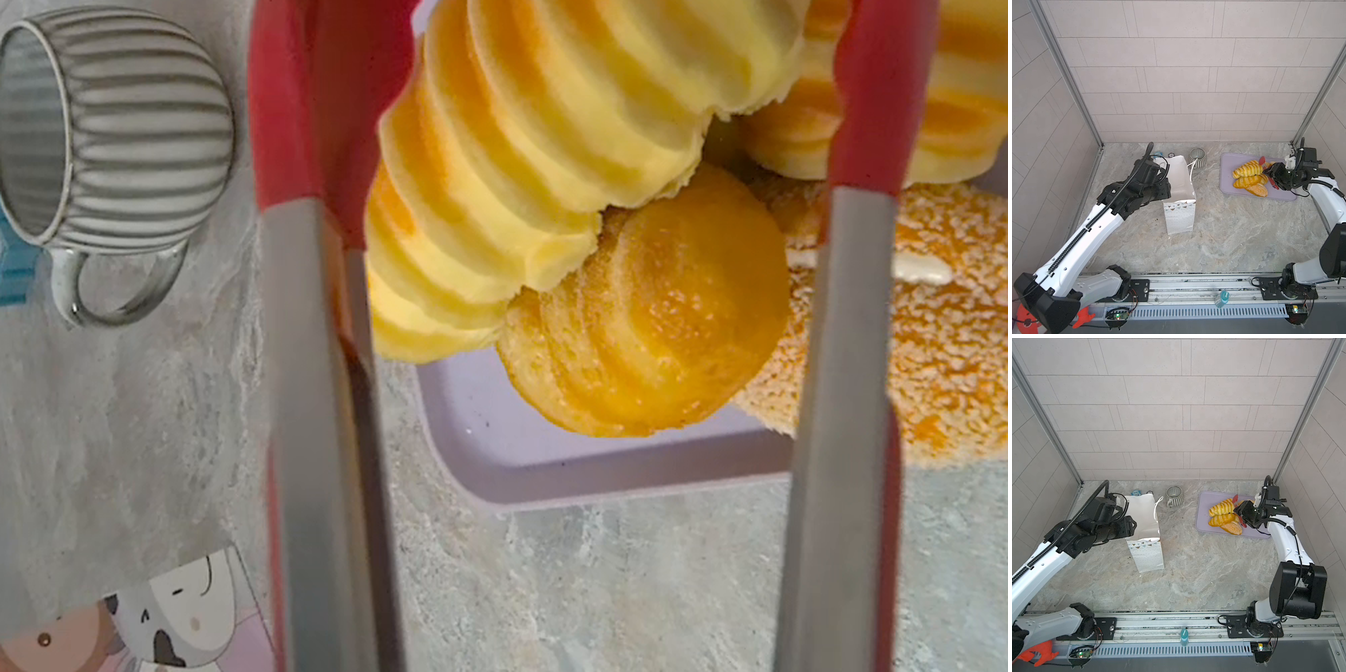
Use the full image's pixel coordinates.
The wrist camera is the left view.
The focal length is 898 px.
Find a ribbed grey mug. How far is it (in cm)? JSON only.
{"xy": [108, 144], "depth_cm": 35.6}
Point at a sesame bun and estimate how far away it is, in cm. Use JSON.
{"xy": [982, 321], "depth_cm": 18.1}
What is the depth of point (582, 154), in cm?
16.3
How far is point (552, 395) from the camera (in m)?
0.20
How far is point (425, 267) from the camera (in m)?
0.19
